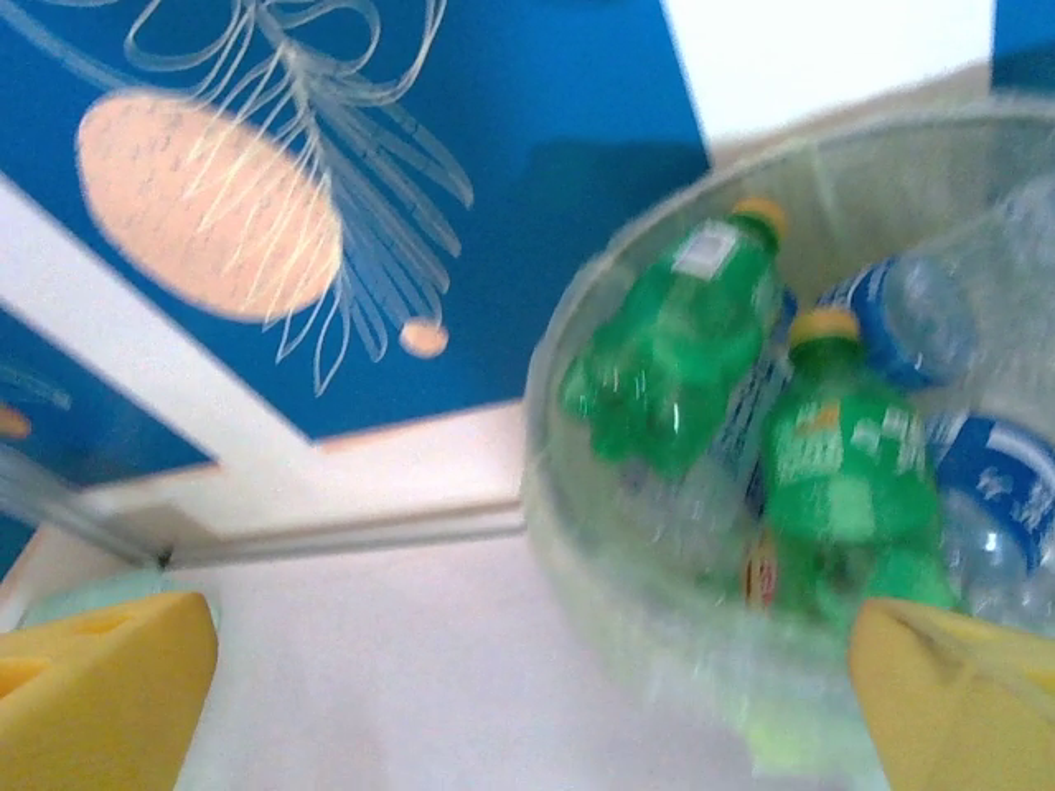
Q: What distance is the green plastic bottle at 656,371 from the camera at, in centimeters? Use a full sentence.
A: From where the picture was taken, the green plastic bottle at 656,371 is about 24.8 cm away.
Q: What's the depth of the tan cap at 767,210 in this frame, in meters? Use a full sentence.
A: From the lens, the tan cap at 767,210 is about 0.319 m away.
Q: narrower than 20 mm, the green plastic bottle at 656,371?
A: No
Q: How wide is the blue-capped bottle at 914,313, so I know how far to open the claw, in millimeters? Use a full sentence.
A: For the blue-capped bottle at 914,313, the width is 54 mm.
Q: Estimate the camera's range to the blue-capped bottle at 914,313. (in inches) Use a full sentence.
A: Along the camera's viewing axis, the blue-capped bottle at 914,313 is 11.3 in out.
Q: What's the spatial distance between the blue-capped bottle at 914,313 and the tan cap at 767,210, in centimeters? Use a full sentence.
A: The direct distance between the blue-capped bottle at 914,313 and the tan cap at 767,210 works out to 8.3 cm.
